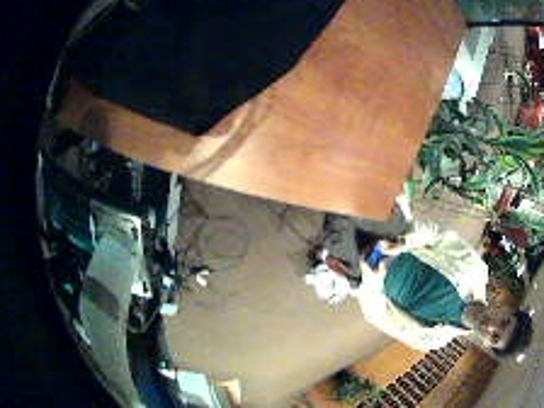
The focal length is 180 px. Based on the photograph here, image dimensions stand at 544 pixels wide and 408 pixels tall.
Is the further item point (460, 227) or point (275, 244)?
point (460, 227)

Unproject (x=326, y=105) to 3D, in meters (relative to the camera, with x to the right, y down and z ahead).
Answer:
(0.068, -0.141, 0.234)

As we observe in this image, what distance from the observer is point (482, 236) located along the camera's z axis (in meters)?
2.503

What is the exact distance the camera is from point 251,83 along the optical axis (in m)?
0.210

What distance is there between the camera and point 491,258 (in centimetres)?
259.5

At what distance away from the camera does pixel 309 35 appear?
7.24 inches

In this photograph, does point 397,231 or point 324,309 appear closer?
point 397,231

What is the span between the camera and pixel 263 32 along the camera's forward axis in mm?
181

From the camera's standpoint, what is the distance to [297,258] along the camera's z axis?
1.382 m

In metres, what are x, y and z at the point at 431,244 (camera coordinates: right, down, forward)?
(0.657, 0.206, 0.580)

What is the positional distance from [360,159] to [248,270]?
1.227 meters

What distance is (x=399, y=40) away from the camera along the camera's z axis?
0.185 meters

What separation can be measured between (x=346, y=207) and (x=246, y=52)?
0.290 m

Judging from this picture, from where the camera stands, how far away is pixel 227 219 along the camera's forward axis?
1144 mm

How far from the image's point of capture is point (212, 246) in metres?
1.199

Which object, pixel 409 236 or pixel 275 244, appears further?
pixel 275 244

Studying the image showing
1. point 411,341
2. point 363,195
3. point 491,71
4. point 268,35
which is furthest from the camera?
point 491,71

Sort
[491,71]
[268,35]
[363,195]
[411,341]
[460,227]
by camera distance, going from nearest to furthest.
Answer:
1. [268,35]
2. [363,195]
3. [411,341]
4. [491,71]
5. [460,227]

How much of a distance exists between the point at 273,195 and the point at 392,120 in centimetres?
24.7

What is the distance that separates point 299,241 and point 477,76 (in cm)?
162.0

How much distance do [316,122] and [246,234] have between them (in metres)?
1.034

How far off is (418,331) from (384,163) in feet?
2.328

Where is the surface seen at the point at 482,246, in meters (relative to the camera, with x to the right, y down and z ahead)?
(5.279, 1.467, 2.604)
